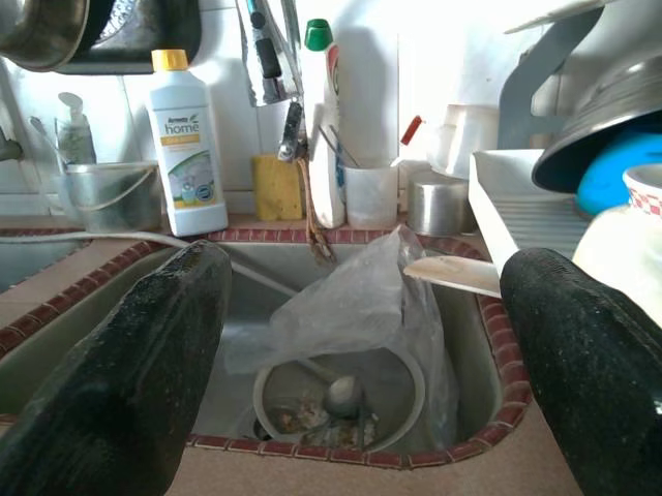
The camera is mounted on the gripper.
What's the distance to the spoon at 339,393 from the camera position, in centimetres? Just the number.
45
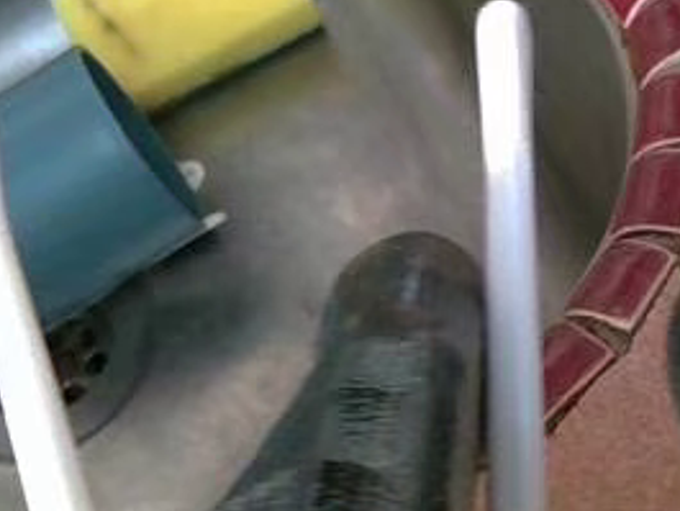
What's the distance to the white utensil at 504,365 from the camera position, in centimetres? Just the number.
9
